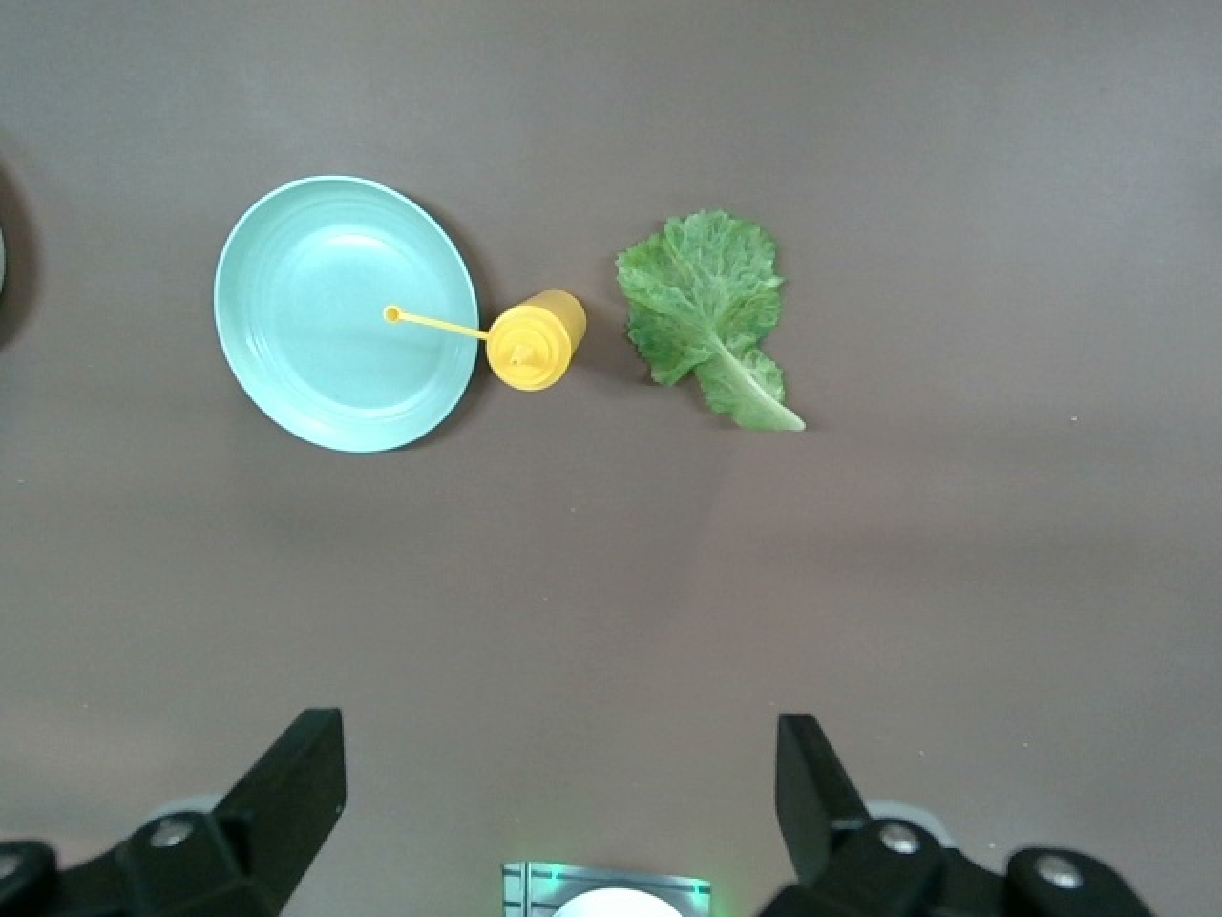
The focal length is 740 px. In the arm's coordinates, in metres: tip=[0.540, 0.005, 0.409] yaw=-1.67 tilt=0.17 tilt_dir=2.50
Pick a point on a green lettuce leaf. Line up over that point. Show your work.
Green lettuce leaf: pixel (701, 285)
Where the gripper would land: (643, 400)
Gap right in the image ≈ 0.042 m
Gap up in the image ≈ 0.085 m
Image right, in the arm's axes = (cos(yaw), sin(yaw)) = (cos(-1.67), sin(-1.67)) = (-0.099, -0.995)
Image up, in the arm's axes = (-sin(yaw), cos(yaw)) = (0.995, -0.099)
Move = gap right × image right + gap up × image up = 0.042 × (-0.099, -0.995) + 0.085 × (0.995, -0.099) = (0.080, -0.050) m
Goal = tip + move = (0.540, 0.005) + (0.080, -0.050) = (0.620, -0.045) m
Distance to move = √(0.080² + (-0.050)²) = 0.094 m
Already lined up (within 0.02 m)? 0.094 ≥ 0.02, so no
